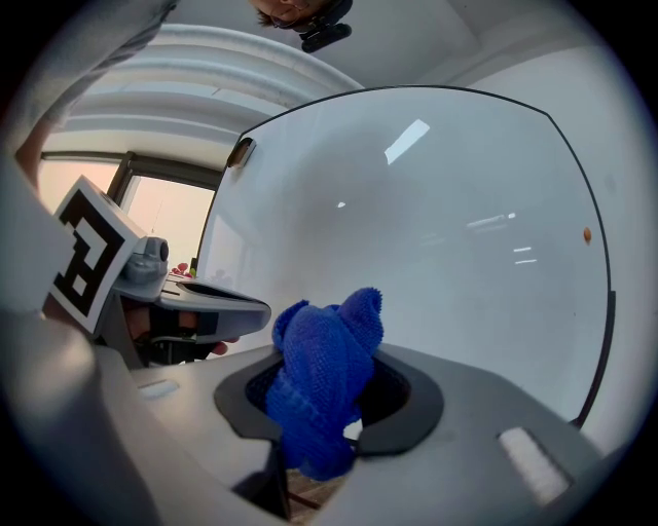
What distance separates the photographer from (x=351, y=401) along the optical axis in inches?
2.48

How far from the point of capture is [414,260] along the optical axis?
22.4 cm

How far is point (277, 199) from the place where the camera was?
1.137ft

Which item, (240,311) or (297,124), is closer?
(240,311)

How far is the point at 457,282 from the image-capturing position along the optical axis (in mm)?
196

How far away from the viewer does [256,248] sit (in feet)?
1.126

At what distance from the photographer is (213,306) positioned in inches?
4.18

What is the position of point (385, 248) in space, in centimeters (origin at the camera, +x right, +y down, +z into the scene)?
(8.9, -2.2, 24.4)

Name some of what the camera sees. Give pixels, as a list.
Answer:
- blue cloth (324,395)

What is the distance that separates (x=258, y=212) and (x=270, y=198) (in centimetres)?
4.7

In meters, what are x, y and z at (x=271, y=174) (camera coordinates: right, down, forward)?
(-0.158, -0.237, 0.374)

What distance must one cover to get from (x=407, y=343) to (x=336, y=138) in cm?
45.4

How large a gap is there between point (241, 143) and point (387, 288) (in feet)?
2.033

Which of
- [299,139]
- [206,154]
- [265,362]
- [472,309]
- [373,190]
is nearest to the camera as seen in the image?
[265,362]

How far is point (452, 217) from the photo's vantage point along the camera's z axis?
21.1 centimetres

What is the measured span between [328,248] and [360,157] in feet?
0.674

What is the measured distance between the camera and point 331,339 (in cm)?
7.0

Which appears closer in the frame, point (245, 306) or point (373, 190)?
point (245, 306)
